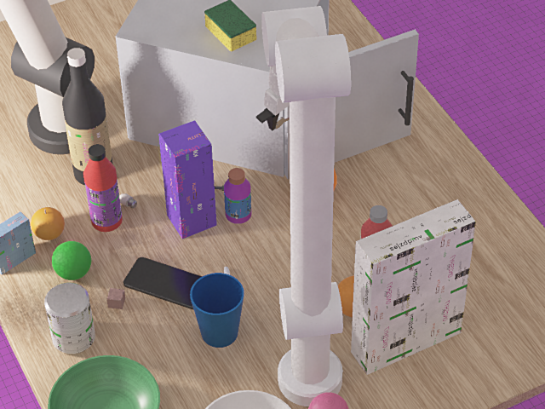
Question: Say the depth of the box at (410, 285).
1: 2.36 m 2: 4.07 m 3: 0.79 m 4: 1.37 m
Answer: 1

Question: How far from the camera would you say the ball at (71, 260) is?
1: 2.58 m 2: 5.53 m
Answer: 1

Question: From the camera's viewpoint, is the surface at (426, 251) closer in than the surface at (342, 214)?
1: No 2: Yes
Answer: 2

Question: What is the direct line distance between the ball at (71, 260) and the surface at (163, 29)?
1: 0.64 m 2: 0.32 m 3: 0.45 m 4: 0.23 m
Answer: 3

Question: What's the camera's distance to the sponge at (230, 25)?
1: 4.74 m 2: 2.63 m
Answer: 2

